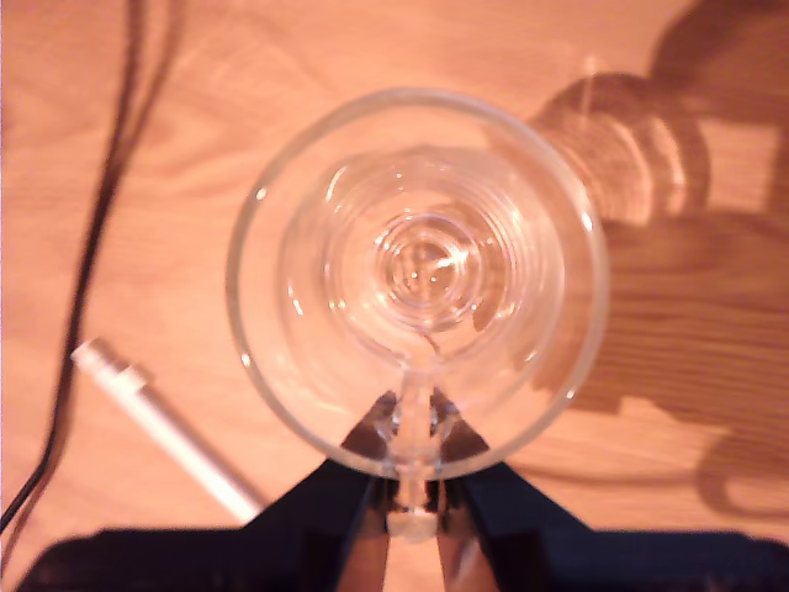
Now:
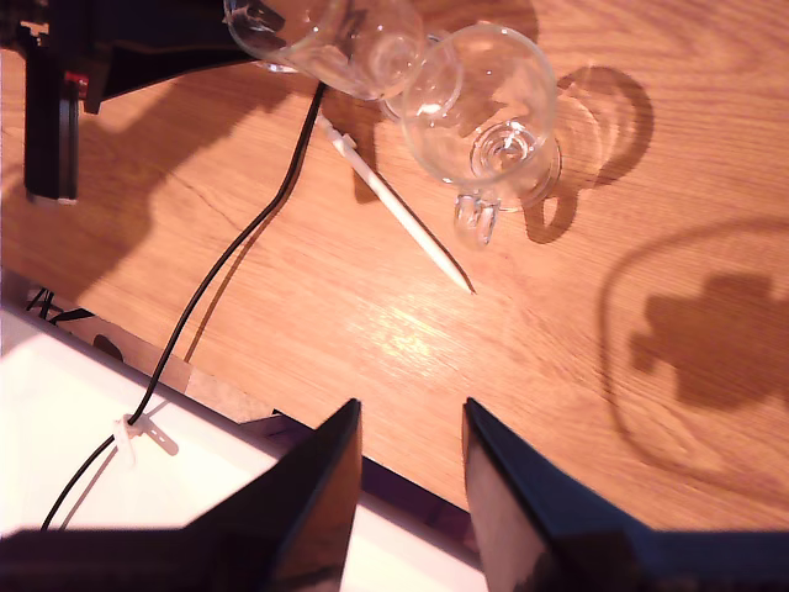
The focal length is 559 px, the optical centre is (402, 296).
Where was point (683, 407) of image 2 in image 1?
out of view
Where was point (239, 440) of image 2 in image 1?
out of view
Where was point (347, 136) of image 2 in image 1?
[129, 370]
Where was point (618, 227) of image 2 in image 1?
hidden
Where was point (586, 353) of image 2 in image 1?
out of view
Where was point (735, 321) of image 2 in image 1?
out of view
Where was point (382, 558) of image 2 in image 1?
out of view
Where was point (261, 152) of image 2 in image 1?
[13, 391]
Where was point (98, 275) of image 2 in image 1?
out of view
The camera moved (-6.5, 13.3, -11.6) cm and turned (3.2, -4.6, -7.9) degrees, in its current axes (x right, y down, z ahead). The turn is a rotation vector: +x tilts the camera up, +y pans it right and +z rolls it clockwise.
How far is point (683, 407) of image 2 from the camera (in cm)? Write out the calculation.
Same point in image 1: out of view, so can't triangulate
Depth by eye ~ 30.3 cm
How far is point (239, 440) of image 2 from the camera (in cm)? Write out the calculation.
Same point in image 1: out of view, so can't triangulate
Depth by eye ~ 39.4 cm
